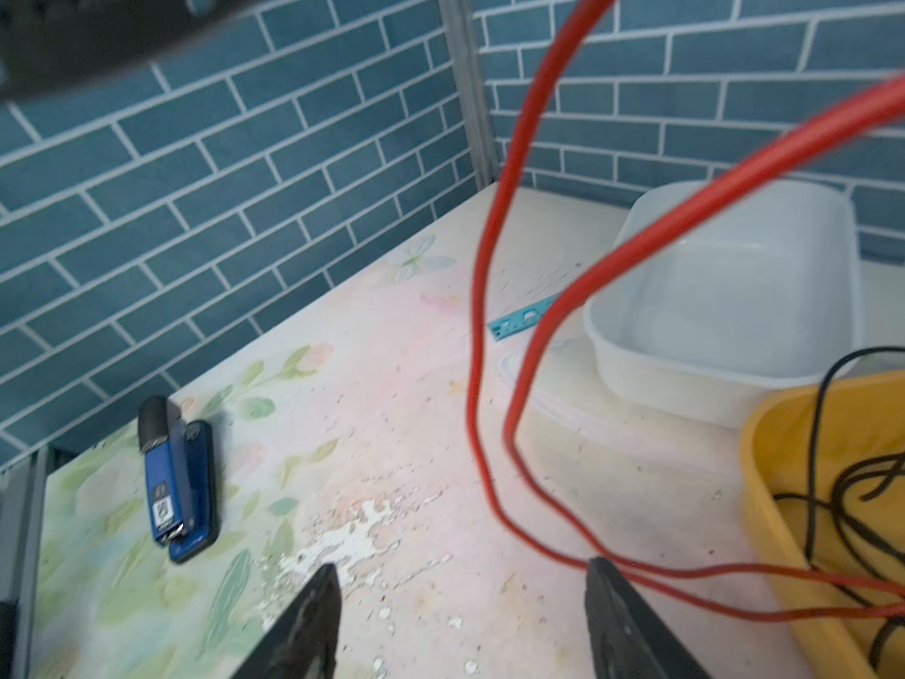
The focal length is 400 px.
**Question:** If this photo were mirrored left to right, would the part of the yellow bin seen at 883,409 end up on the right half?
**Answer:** No.

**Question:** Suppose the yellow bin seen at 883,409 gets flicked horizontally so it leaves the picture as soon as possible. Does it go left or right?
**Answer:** Right.

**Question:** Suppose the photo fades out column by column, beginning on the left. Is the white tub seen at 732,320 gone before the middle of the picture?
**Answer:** No.

